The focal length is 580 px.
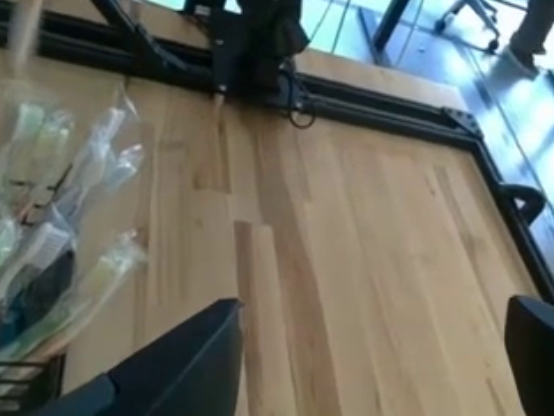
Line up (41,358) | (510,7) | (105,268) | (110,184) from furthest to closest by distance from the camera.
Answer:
(510,7) → (110,184) → (41,358) → (105,268)

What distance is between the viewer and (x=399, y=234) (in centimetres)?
70.5

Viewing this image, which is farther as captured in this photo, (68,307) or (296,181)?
(296,181)

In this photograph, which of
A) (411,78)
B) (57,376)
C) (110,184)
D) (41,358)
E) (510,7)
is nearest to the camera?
(41,358)

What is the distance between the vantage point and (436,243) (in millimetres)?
715

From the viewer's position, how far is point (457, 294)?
0.665 metres

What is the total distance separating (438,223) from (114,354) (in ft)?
1.462

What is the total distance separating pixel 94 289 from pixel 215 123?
0.426 meters

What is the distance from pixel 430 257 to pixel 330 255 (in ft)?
0.463

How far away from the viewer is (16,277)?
1.113 ft

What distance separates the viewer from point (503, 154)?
265.3 cm

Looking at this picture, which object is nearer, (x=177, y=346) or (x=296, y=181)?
(x=177, y=346)

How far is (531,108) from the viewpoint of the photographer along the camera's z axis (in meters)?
3.068

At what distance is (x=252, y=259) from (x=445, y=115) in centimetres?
47.9

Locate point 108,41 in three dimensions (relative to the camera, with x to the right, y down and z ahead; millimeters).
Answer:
(-211, -211, 748)

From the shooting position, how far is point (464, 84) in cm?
298.9

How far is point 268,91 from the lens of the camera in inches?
31.12

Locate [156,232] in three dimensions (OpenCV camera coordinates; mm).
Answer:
(-119, 25, 585)

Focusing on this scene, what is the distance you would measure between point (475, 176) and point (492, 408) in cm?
39.1

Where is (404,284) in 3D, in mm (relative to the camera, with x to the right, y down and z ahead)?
(148, 88, 648)

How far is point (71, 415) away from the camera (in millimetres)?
64

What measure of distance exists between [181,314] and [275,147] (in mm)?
284

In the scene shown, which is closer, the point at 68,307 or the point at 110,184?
the point at 68,307
